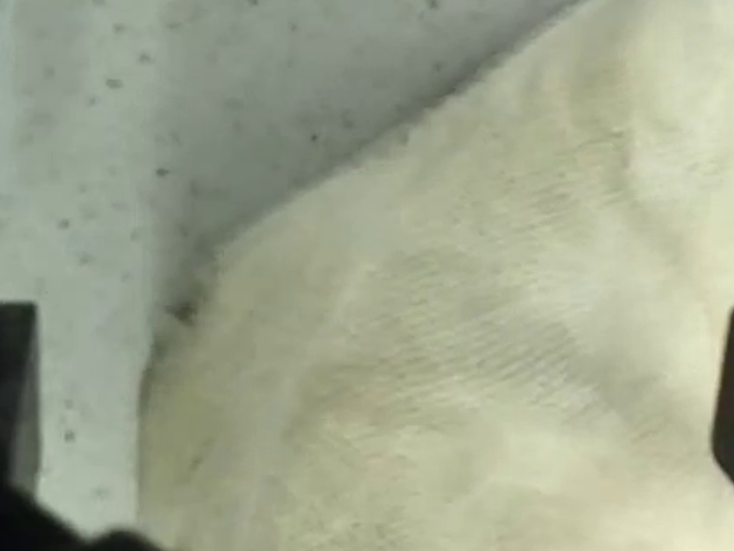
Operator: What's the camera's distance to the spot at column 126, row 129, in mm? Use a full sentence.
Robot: The distance between the camera and the spot at column 126, row 129 comes out to 202mm.
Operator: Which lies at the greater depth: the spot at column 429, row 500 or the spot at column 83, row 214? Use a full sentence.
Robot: Of the spot at column 429, row 500 and the spot at column 83, row 214, the more distant from the viewpoint is the spot at column 429, row 500.
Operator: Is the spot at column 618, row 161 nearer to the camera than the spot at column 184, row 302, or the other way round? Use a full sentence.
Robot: Looking at the spot at column 184, row 302 and the spot at column 618, row 161, what sits nearer the lens is the spot at column 184, row 302.
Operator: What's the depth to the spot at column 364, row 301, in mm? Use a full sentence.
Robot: Measured from the camera, the spot at column 364, row 301 is 233mm away.
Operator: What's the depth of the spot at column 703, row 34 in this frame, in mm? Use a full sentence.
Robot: Measured from the camera, the spot at column 703, row 34 is 257mm away.
